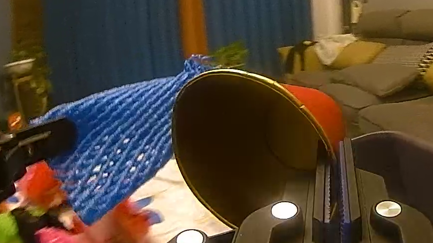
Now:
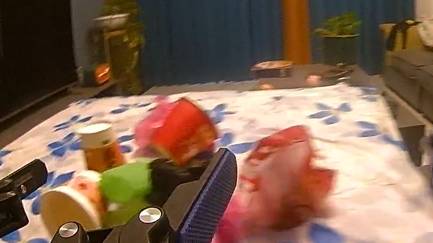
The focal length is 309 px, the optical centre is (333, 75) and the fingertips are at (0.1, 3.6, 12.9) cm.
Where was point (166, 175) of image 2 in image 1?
[23, 222]
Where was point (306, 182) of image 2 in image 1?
[126, 225]
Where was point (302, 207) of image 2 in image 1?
out of view
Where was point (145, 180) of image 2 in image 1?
[11, 226]
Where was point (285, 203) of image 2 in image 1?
out of view
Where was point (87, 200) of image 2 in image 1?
out of view
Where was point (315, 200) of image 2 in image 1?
[136, 241]
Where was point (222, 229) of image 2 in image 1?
out of view
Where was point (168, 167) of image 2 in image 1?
[25, 216]
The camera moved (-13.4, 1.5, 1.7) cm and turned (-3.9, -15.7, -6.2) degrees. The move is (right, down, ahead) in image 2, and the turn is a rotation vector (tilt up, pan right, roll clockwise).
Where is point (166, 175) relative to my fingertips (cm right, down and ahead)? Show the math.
In image 1: (23, 222)
Lens distortion: too large to triangulate
Depth by eye ≈ 24.7 cm
Right of the camera ≈ -15.6 cm
Down from the camera ≈ 9.4 cm
From the fingertips = (right, down, depth) - fingertips = (-15.6, 9.4, 24.7) - (0.1, 3.6, 12.9) = (-15.7, 5.8, 11.8) cm
Between the fingers? no
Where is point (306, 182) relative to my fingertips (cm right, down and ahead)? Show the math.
In image 1: (126, 225)
Lens distortion: too large to triangulate
Depth by eye ≈ 28.8 cm
Right of the camera ≈ -2.6 cm
Down from the camera ≈ 10.5 cm
From the fingertips = (right, down, depth) - fingertips = (-2.6, 10.5, 28.8) - (0.1, 3.6, 12.9) = (-2.7, 6.9, 15.9) cm
Between the fingers? no
